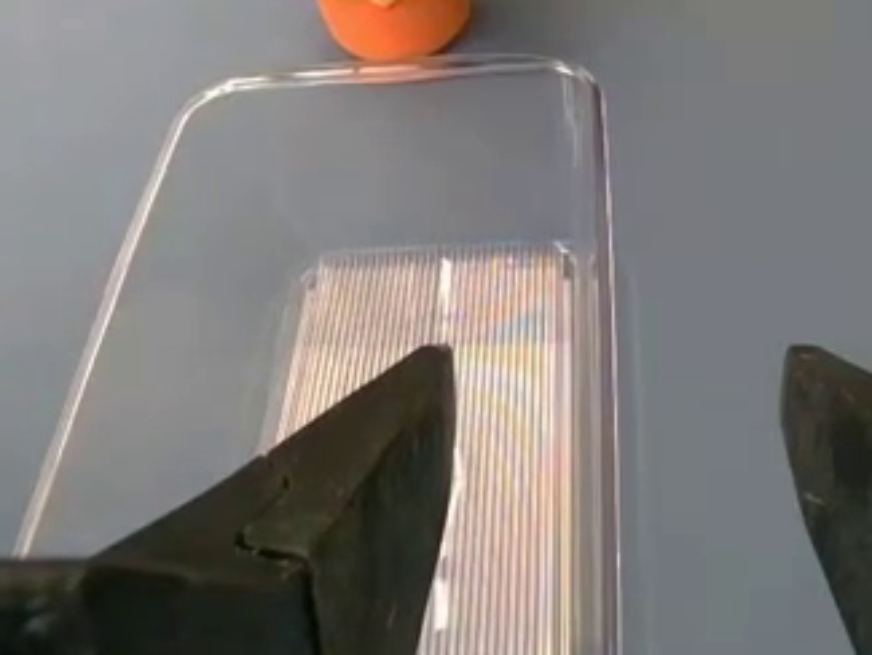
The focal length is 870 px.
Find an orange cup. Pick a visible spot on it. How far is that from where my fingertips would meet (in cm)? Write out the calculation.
Where the fingertips would meet: at (622, 384), depth ≈ 11.0 cm
Orange cup: at (387, 30), depth ≈ 43.1 cm
Forward = object depth - fingertip depth = 43.1 - 11.0 = 32.1 cm
Right of the fingertips ≈ -8.7 cm
Down from the fingertips ≈ -11.9 cm
Distance = sqrt(forward^2 + right^2 + down^2) = sqrt(32.1^2 + (-8.7)^2 + (-11.9)^2) = 35.3 cm
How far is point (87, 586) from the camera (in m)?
0.035
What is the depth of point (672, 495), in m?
0.310
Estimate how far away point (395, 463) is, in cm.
7.8
